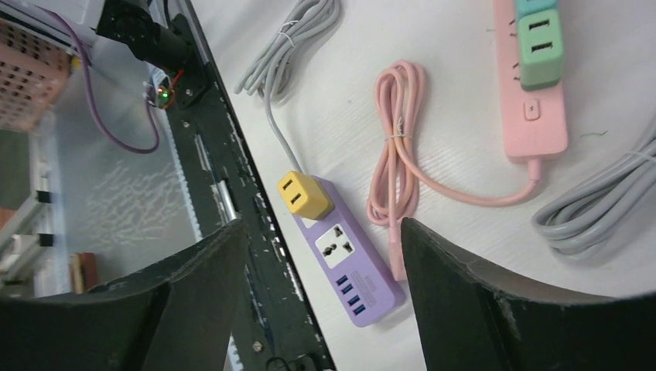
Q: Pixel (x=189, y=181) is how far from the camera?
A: Pixel (x=189, y=181) sits about 50.3 cm away.
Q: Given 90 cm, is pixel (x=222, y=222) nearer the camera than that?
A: yes
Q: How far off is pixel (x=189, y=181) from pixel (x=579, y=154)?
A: About 47.5 cm apart.
